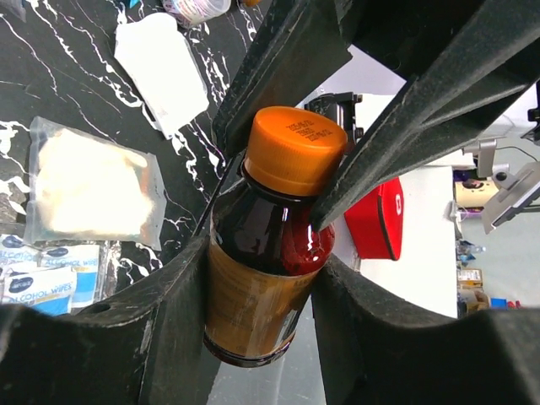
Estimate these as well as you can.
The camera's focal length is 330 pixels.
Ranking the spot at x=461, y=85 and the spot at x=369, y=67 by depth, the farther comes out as the spot at x=369, y=67.
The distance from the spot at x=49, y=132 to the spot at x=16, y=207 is 2.3 in.
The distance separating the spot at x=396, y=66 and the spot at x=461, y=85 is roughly 2.5 in.
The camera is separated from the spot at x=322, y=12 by 3.7 in.
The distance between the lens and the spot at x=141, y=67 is 12.6 in.
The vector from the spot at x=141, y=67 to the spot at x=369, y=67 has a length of 20.7 in.
